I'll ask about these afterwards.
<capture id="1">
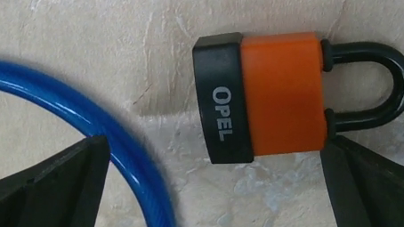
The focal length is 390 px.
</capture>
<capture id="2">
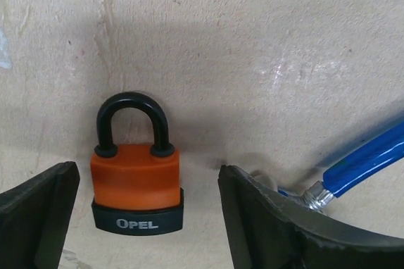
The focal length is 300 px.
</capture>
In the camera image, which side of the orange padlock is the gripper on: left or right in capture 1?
Left
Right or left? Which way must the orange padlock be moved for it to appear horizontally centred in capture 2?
Right
